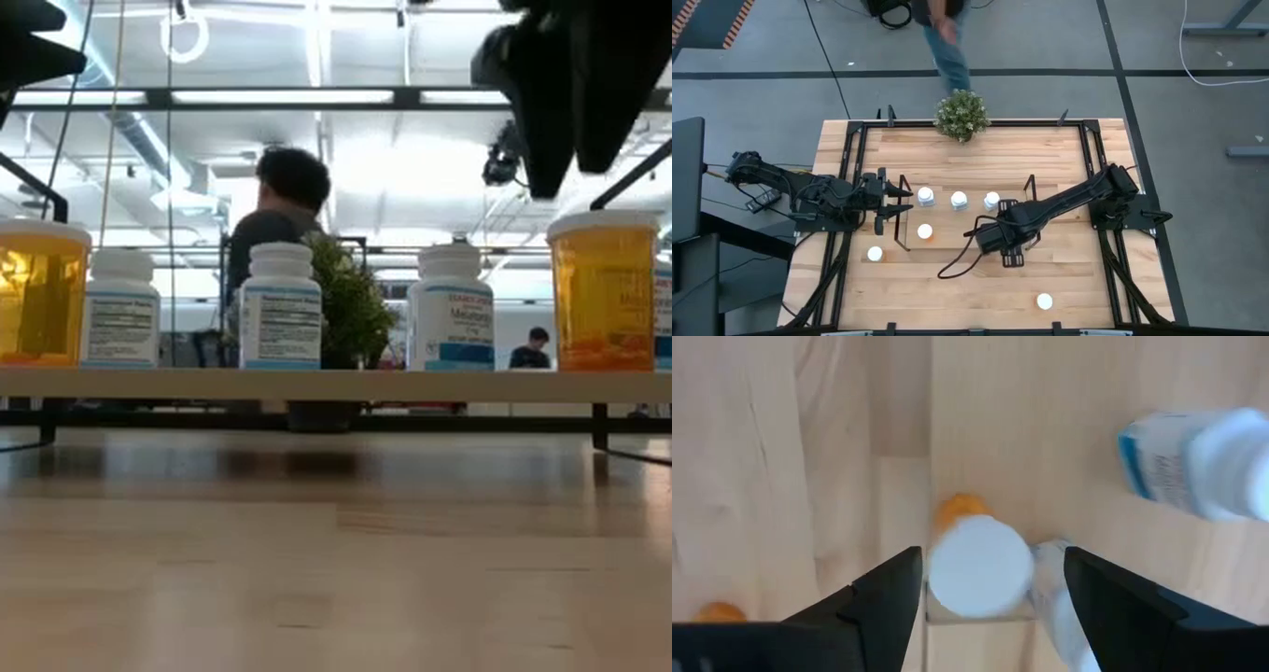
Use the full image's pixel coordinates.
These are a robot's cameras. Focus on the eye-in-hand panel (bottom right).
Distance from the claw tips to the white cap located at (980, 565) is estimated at 0.017 m.
